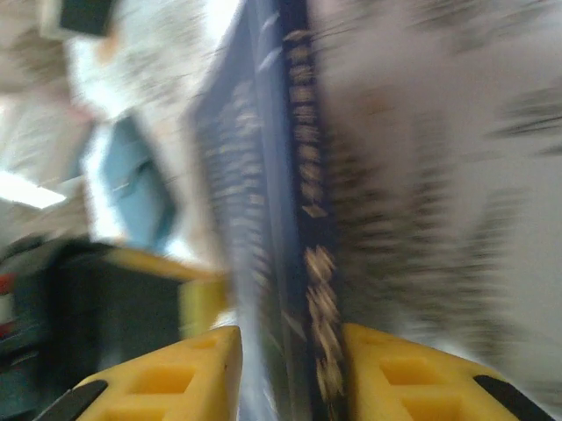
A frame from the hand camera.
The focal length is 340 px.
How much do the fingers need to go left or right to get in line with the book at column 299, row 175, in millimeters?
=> right 2
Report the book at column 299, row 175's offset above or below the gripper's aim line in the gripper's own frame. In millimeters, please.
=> up 48
